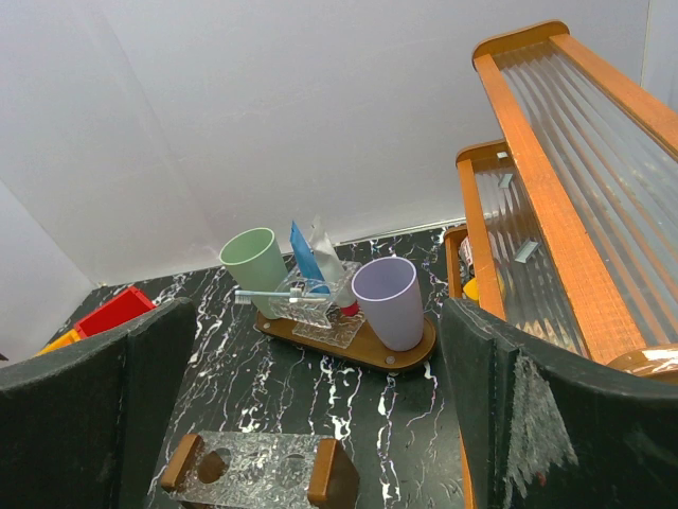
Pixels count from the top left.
If the green cup at [252, 259] and the lilac cup at [400, 301] were packed in a box in reverse order from how the photo shows them, which side would the green cup at [252, 259] be on, left or right?
A: right B: left
A
Suppose a hand passes sideways just in front of the lens, blocking the lilac cup at [400, 301] earlier than the green cup at [252, 259]. From which side, left or right, did it enter?
A: left B: right
B
